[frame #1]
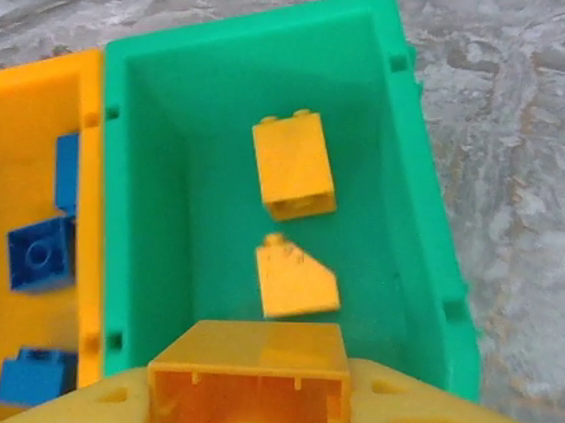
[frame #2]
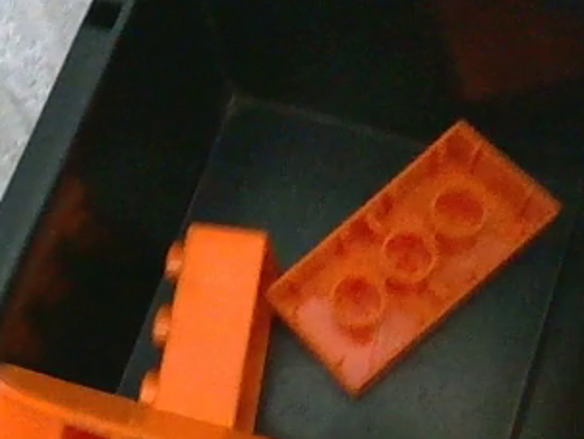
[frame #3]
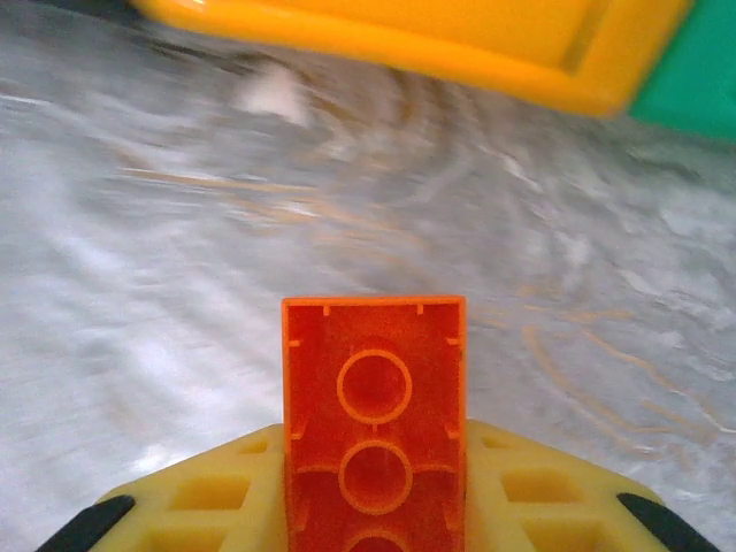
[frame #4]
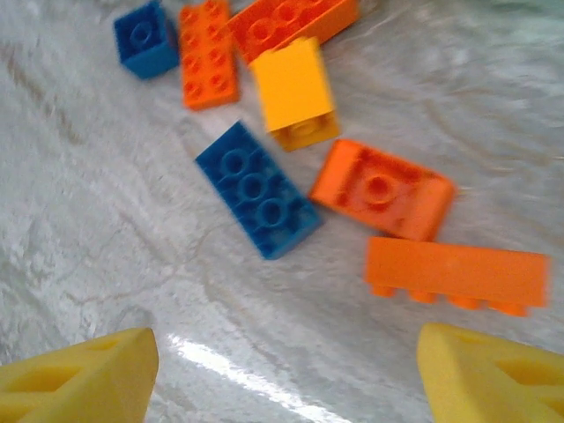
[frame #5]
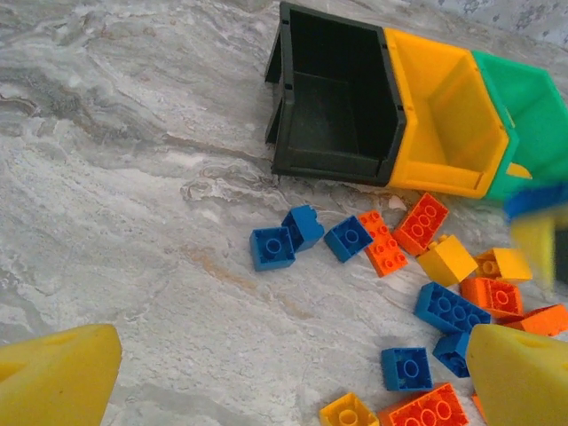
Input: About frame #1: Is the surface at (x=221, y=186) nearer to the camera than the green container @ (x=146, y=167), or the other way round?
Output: The green container @ (x=146, y=167)
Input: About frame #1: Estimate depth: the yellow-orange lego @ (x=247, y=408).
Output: Approximately 8.2 cm
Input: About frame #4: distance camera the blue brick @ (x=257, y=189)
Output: Approximately 17.0 cm
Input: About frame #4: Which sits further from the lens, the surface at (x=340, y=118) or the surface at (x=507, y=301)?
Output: The surface at (x=340, y=118)
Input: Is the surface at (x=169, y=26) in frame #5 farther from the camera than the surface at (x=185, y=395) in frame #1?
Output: Yes
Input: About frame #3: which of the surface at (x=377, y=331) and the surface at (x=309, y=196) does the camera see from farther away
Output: The surface at (x=309, y=196)
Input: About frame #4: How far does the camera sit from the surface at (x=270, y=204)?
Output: Approximately 16.3 cm
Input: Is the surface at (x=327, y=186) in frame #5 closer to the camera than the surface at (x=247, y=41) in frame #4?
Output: No
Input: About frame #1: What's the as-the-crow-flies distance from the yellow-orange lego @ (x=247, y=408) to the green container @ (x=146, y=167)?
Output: Approximately 15.0 cm
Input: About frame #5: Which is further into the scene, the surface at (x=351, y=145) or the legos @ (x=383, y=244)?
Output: The surface at (x=351, y=145)
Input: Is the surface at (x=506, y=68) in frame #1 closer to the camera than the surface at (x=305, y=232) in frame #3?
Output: No
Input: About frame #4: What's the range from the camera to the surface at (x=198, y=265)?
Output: Approximately 19.1 cm
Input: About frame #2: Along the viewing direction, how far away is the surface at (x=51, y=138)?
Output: Approximately 14.1 cm
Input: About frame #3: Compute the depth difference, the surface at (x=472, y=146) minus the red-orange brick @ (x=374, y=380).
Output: Approximately 5.1 cm
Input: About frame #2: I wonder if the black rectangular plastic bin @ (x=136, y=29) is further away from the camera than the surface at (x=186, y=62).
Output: No
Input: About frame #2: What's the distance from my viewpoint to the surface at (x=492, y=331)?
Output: Approximately 19.8 cm
